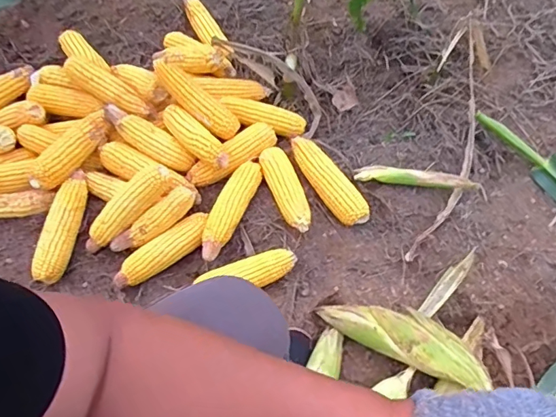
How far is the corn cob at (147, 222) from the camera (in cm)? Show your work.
Edge pixels: (116, 251), (192, 189)
Real size ≈ 18.0 cm
Size in pixels = √((192 − 116)² + (251 − 189)²) = 98 px
Focal length ≈ 480 px
Distance = focal length × real size / size in pixels = 480 × 18.0 / 98 = 88.2 cm
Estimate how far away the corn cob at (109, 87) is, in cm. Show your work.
Edge pixels: (66, 59), (152, 117)
Real size ≈ 21.6 cm
Size in pixels = √((152 − 66)² + (117 − 59)²) = 104 px
Distance = focal length × real size / size in pixels = 480 × 21.6 / 104 = 99.7 cm
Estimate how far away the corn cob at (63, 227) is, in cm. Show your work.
Edge pixels: (81, 170), (43, 283)
Real size ≈ 21.9 cm
Size in pixels = √((81 − 43)² + (283 − 170)²) = 119 px
Distance = focal length × real size / size in pixels = 480 × 21.9 / 119 = 88.3 cm
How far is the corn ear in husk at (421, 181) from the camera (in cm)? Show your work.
Edge pixels: (353, 171), (485, 191)
Real size ≈ 25.7 cm
Size in pixels = √((485 − 353)² + (191 − 171)²) = 134 px
Distance = focal length × real size / size in pixels = 480 × 25.7 / 134 = 92.1 cm
